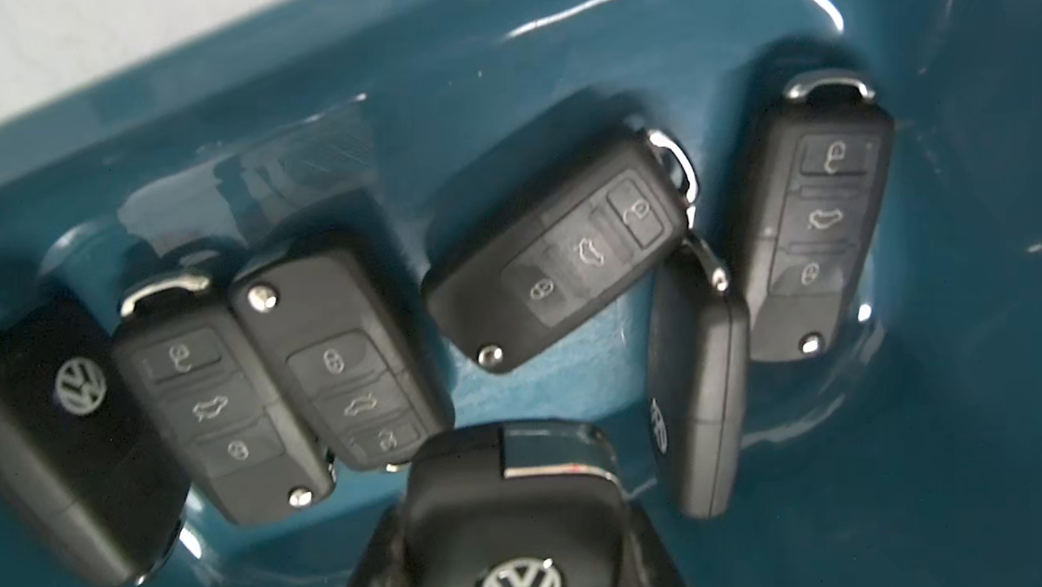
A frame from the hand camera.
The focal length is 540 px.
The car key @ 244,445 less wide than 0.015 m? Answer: no
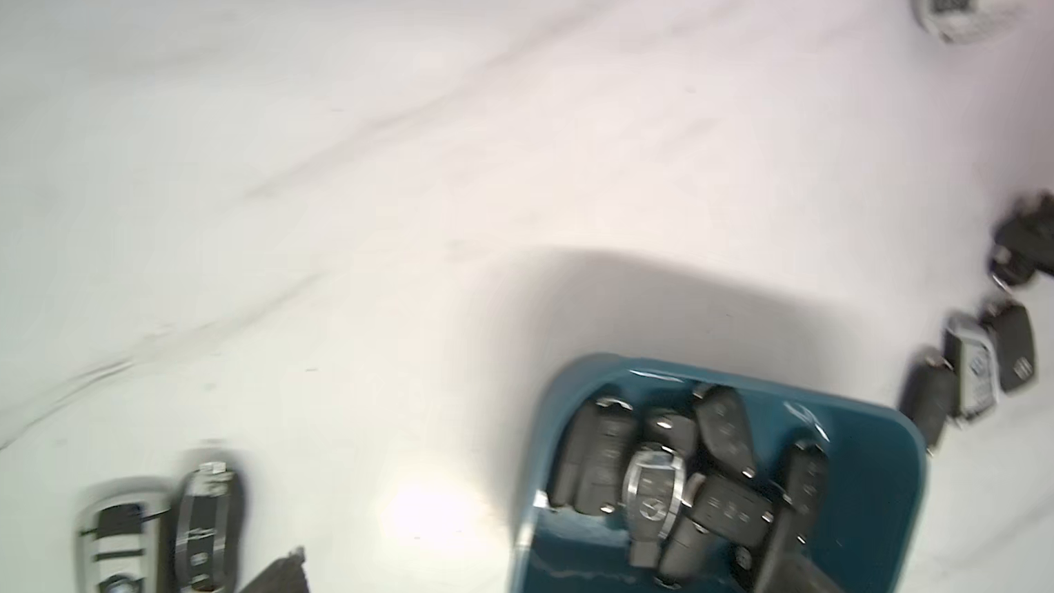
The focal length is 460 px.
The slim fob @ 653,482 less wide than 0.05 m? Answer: yes
